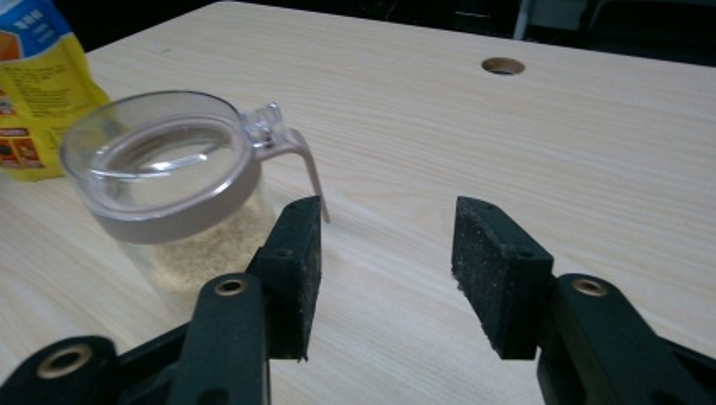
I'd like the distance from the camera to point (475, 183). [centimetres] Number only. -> 28.8
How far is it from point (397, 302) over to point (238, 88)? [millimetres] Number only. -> 326
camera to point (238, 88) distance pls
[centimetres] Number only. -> 42.6
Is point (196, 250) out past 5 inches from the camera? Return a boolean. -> True
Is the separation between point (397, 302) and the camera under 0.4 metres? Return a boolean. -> True
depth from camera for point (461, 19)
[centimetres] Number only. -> 183.0
